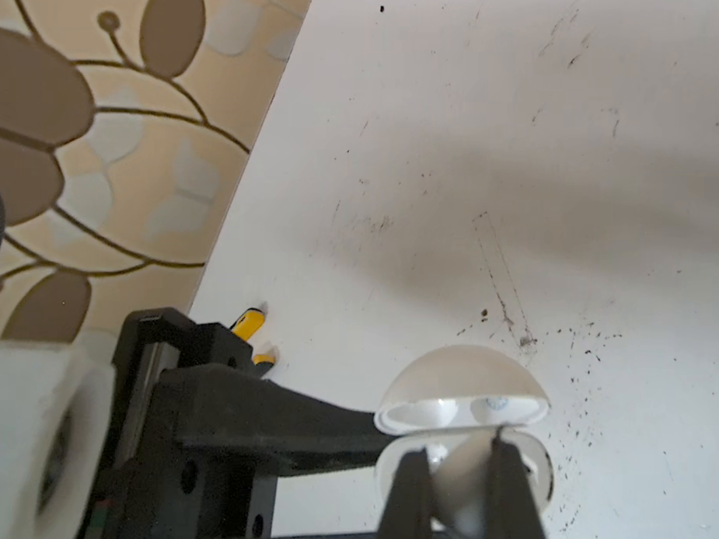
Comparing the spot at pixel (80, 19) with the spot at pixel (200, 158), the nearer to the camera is the spot at pixel (80, 19).
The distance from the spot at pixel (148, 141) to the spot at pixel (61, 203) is nine centimetres.
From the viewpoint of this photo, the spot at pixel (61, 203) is fifty-two centimetres away.
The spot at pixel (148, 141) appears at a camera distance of fifty-five centimetres.
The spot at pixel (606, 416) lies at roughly twenty-six centimetres from the camera.
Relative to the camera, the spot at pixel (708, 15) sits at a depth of twenty-five centimetres.
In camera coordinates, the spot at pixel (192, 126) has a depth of fifty-seven centimetres.
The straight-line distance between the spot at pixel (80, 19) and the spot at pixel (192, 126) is thirteen centimetres.
